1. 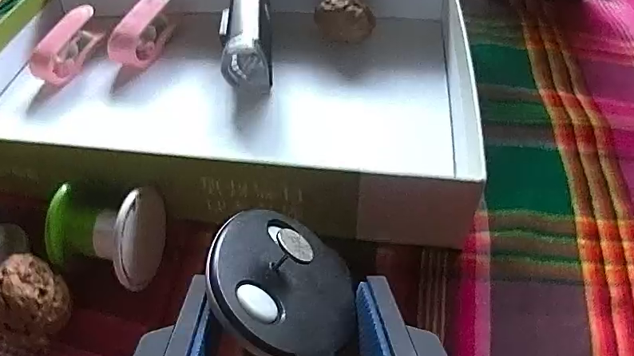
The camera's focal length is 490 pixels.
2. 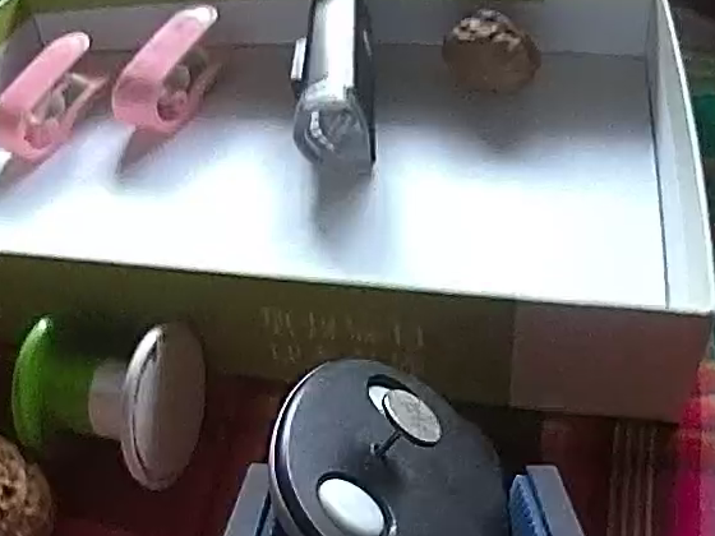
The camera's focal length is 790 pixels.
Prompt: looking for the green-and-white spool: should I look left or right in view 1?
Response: left

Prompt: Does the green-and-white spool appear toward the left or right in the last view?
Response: left

